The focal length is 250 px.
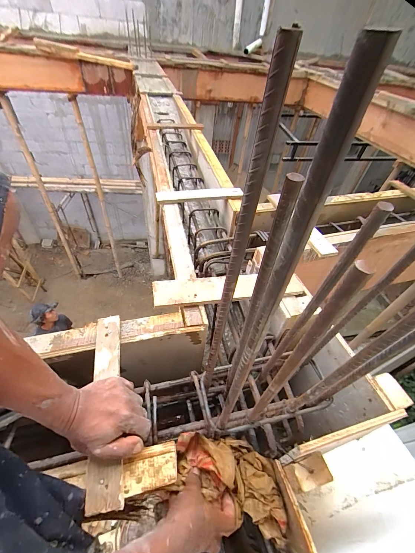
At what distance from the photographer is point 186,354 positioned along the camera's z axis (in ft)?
1.887

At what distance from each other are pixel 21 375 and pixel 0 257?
0.954ft

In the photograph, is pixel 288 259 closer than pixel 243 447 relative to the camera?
Yes

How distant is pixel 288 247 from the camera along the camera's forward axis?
140 millimetres

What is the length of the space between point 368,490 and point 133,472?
2.339ft

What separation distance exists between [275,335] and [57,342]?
1.517 feet

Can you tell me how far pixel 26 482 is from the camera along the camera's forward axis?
0.303 m

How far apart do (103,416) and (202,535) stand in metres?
0.210

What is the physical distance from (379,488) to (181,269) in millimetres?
812

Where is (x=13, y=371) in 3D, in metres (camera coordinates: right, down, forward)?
(-0.212, 0.103, 0.268)

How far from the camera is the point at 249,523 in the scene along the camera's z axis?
51.2 centimetres

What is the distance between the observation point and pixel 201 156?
1163mm

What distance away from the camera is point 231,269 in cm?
25.1

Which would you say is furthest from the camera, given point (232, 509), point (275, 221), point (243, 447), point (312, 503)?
point (312, 503)

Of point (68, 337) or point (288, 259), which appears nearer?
point (288, 259)

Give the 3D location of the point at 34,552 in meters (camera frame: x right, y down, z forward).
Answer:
(-0.187, 0.299, 0.267)

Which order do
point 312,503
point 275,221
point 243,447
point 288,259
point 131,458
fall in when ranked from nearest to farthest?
point 288,259 → point 275,221 → point 131,458 → point 243,447 → point 312,503

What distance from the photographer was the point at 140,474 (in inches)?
13.37

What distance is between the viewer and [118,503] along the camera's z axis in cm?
30.9

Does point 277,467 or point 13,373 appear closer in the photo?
point 13,373

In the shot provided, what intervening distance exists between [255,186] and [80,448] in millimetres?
384

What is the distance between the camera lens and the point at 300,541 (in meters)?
0.390

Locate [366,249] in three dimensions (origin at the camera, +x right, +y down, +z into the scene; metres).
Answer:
(0.519, -0.089, 0.805)
